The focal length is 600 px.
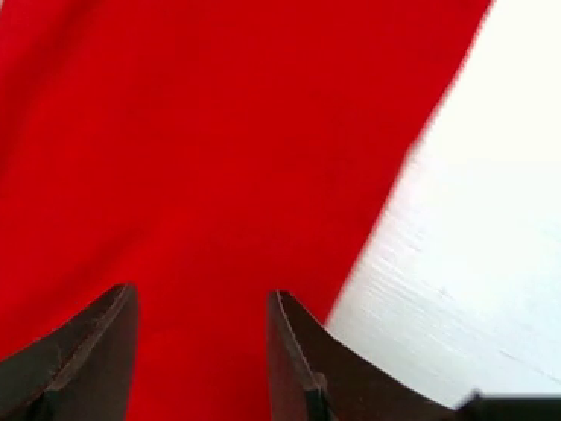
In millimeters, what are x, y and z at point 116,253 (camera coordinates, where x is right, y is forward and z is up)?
(-80, 284, -21)

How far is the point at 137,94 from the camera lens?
28.1cm

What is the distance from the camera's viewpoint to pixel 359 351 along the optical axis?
0.865ft

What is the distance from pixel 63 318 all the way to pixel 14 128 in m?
0.101

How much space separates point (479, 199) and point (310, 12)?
106 millimetres

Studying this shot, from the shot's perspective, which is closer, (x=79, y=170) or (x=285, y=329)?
(x=285, y=329)

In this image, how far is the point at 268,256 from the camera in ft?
0.886

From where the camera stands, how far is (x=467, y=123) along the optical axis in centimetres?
25.2

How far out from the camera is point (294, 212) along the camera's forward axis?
267mm

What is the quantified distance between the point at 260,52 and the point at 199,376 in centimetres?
15.2

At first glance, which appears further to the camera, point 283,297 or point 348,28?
point 348,28

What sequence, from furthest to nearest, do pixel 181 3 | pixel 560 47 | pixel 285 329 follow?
pixel 181 3 > pixel 560 47 > pixel 285 329

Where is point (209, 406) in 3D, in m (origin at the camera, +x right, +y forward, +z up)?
(-0.034, 0.278, -0.094)

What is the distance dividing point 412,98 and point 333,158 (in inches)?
1.59

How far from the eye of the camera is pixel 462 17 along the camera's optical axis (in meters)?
0.251

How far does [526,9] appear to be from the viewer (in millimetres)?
246

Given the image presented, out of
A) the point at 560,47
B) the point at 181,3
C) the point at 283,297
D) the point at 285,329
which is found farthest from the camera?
the point at 181,3

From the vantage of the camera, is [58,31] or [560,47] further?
[58,31]

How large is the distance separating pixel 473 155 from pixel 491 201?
0.065ft

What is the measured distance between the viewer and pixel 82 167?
0.944 ft

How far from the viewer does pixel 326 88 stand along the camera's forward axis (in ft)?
0.857

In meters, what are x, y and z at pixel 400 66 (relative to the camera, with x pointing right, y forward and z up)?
(0.049, 0.255, 0.060)

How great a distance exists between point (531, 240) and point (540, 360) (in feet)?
0.161
